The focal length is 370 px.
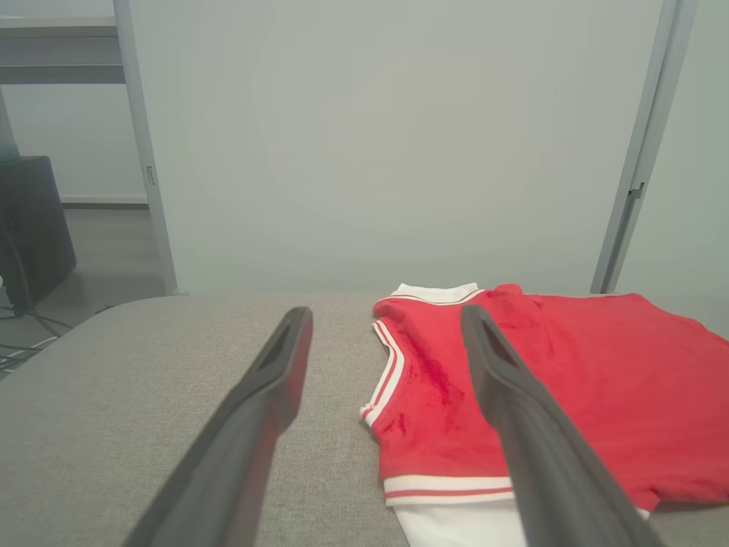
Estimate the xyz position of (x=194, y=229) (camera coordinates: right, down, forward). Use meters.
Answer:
(-0.349, -0.089, 0.795)

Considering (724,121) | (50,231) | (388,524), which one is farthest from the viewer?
(50,231)

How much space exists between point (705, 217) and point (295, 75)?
3.055 feet

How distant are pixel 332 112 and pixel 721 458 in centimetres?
71.5

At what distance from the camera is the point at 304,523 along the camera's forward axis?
216 mm

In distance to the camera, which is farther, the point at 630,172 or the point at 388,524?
the point at 630,172

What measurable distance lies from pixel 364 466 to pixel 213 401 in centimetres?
14.1

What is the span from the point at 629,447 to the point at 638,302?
323 millimetres

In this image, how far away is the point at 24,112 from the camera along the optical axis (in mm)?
2321

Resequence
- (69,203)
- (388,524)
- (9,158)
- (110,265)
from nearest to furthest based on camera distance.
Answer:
1. (388,524)
2. (9,158)
3. (110,265)
4. (69,203)

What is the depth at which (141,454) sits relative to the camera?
0.859 ft

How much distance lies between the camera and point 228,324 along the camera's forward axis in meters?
0.43

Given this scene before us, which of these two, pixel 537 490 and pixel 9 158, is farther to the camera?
pixel 9 158

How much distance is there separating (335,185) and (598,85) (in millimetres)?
544

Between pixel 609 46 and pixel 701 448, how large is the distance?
0.73 metres

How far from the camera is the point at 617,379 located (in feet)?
1.04

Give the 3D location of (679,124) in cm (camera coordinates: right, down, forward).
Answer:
(64.1, -30.7, 71.3)

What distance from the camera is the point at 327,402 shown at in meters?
0.30

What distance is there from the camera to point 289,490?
23.4 cm

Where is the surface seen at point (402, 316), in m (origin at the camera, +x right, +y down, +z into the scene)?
(0.041, 0.047, 0.409)

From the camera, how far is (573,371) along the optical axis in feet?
1.07

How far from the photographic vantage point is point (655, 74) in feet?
2.24

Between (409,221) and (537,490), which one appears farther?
(409,221)
